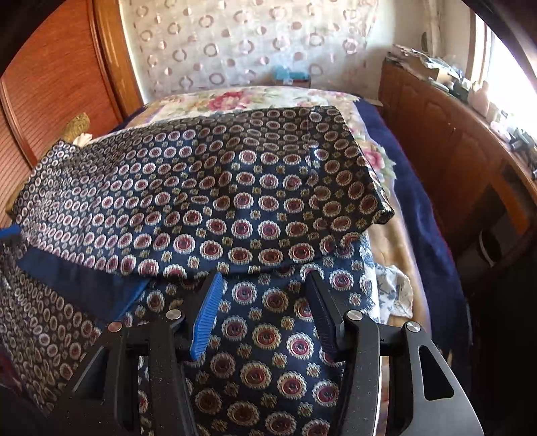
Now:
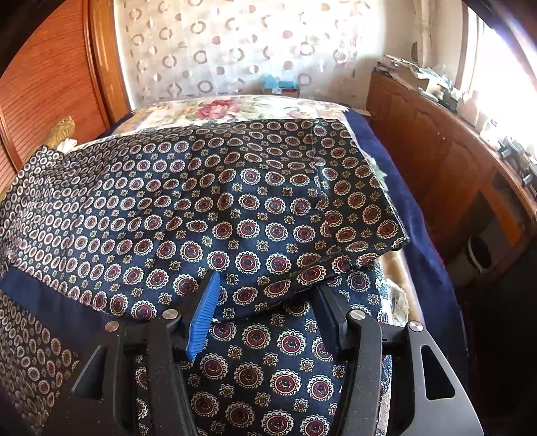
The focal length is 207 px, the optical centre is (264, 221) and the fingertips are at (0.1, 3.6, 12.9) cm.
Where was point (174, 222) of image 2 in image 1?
[180, 197]
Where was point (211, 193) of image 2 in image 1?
[213, 173]
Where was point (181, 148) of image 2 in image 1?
[188, 136]
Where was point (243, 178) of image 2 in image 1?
[241, 158]
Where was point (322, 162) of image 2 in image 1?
[315, 144]
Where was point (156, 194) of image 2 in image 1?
[166, 176]
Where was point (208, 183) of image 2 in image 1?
[211, 164]
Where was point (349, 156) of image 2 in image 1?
[340, 138]
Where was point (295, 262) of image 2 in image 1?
[284, 229]
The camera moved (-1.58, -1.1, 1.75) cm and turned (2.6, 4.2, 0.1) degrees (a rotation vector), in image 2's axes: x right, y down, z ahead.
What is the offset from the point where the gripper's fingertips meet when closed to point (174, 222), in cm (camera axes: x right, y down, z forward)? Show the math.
Same point in image 1: (180, 197)
Lens distortion: too large to triangulate
Depth by eye ≈ 14.4 cm
Right of the camera ≈ -6.7 cm
Down from the camera ≈ 0.1 cm
From the fingertips = (right, down, depth) - fingertips = (-6.7, 0.1, 14.4) - (0.1, 3.6, 12.9) = (-6.8, -3.5, 1.5) cm
Between the fingers? no
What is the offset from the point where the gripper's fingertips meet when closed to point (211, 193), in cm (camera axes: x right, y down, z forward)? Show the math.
Same point in image 1: (213, 173)
Lens distortion: small
Without the rotation = (213, 173) rotated by (-2.6, -4.2, -0.1) degrees = (197, 182)
Parallax in x = 197 - 211 = -14 px
Pixels from centre = 197 - 264 = -67 px
Depth = (focal length * move right - pixels from centre * move ahead) / parallax = (207 * (-1.58) - (-67) * 1.75) / (-14) = (-327.06 - (-117.25)) / (-14) = -209.81 / (-14) = 15.0 cm
Right of the camera ≈ -4.0 cm
Down from the camera ≈ -2.1 cm
From the fingertips = (right, down, depth) - fingertips = (-4.0, -2.1, 15.0) - (0.1, 3.6, 12.9) = (-4.1, -5.7, 2.1) cm
Between the fingers? no
